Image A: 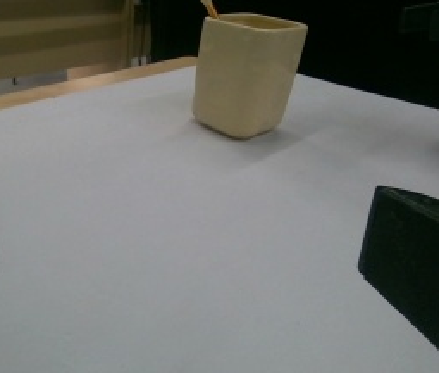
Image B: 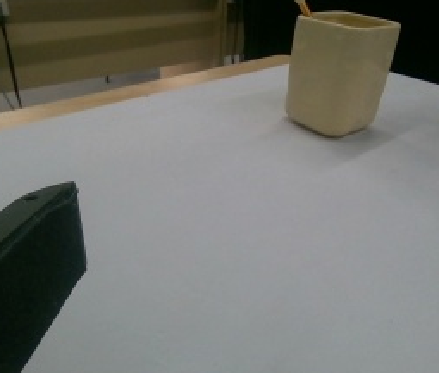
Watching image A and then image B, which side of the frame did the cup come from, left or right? left
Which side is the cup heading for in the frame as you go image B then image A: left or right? left
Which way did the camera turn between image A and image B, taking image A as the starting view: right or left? left
